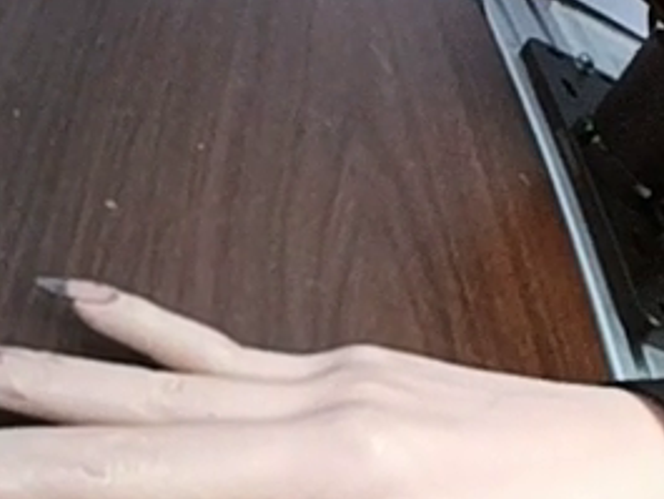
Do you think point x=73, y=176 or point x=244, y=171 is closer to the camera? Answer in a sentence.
Looking at point x=73, y=176 and point x=244, y=171, what sits nearer the lens is point x=73, y=176.
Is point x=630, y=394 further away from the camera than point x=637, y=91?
No
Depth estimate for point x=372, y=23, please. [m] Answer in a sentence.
Point x=372, y=23 sits 0.377 m from the camera.
